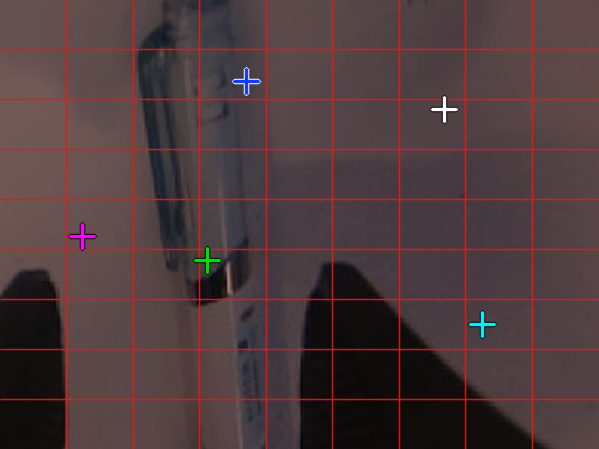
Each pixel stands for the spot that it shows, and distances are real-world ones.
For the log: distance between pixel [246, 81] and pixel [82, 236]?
roughly 4.1 cm
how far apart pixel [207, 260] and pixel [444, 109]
roughly 4.7 cm
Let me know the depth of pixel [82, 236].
roughly 16.7 cm
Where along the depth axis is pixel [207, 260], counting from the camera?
roughly 16.0 cm
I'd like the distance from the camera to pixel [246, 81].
roughly 15.6 cm
